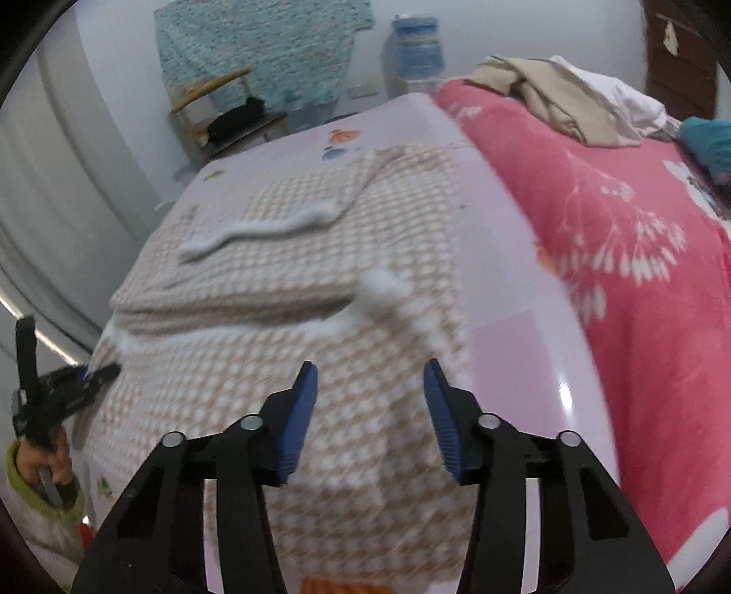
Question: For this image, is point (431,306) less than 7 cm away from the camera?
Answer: No.

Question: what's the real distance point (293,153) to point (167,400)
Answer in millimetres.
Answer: Approximately 451 mm.

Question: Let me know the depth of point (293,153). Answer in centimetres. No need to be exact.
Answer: Approximately 45 cm.

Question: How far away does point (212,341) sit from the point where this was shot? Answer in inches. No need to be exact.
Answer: Approximately 7 in.

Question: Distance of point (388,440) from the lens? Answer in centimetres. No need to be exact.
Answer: Approximately 14 cm.

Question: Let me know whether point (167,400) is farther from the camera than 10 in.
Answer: No.

